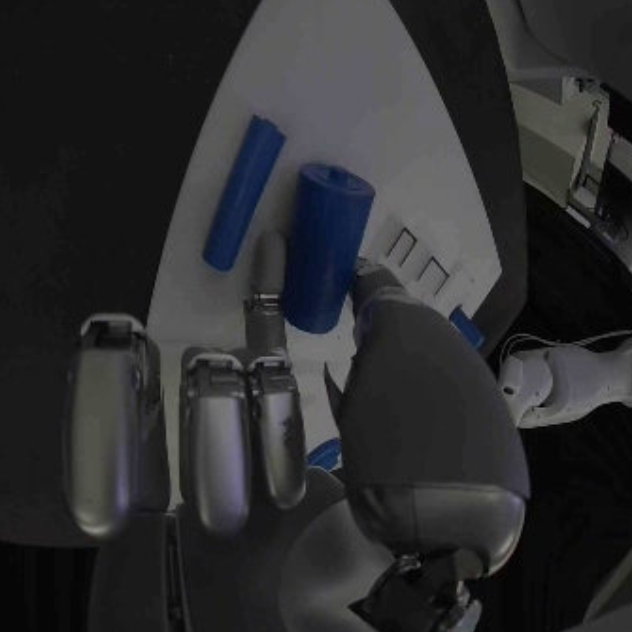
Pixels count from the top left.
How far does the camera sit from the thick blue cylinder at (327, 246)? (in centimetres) 10.4 centimetres
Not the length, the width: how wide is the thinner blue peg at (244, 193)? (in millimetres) 13 millimetres
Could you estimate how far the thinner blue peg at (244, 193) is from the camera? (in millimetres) 90 millimetres
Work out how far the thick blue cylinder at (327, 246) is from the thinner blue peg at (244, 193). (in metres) 0.038 metres
